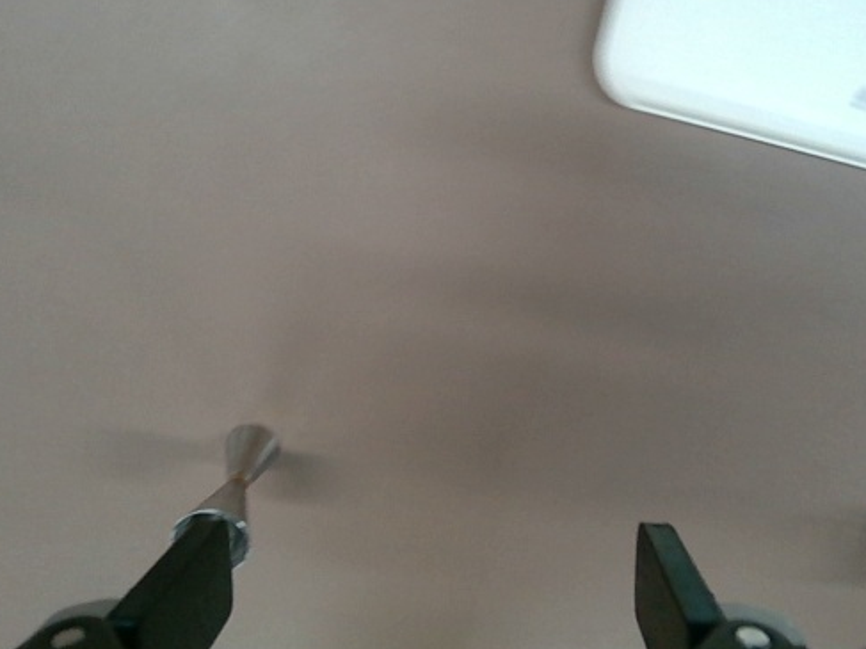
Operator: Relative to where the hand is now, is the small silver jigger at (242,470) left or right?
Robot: left
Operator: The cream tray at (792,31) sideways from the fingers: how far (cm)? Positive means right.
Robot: +22.0
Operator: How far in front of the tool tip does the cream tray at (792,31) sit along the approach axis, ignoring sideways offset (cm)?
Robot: 31.2
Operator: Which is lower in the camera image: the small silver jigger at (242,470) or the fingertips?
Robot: the fingertips
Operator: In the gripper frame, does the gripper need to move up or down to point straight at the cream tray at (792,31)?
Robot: up
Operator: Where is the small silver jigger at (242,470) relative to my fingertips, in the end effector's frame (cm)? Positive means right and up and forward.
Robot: [-16.6, -9.3, +34.5]
